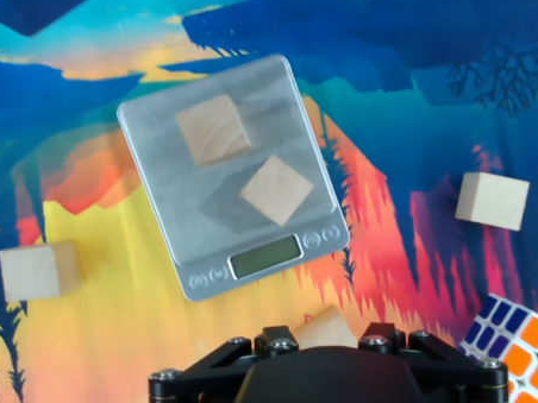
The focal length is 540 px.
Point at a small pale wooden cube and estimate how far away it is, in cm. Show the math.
Position in the image: (39, 266)
Opposite edges: (37, 245), (43, 297)
Span in the image = sqrt((43 - 37)**2 + (297 - 245)**2) = 52 px
Actual span ~ 2.9 cm
Distance from the camera = focal length * actual span / span in the image = 540 * 2.9 / 52 = 30.1 cm
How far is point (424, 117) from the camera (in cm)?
34.8
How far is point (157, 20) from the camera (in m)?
0.331
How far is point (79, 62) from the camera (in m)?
0.327
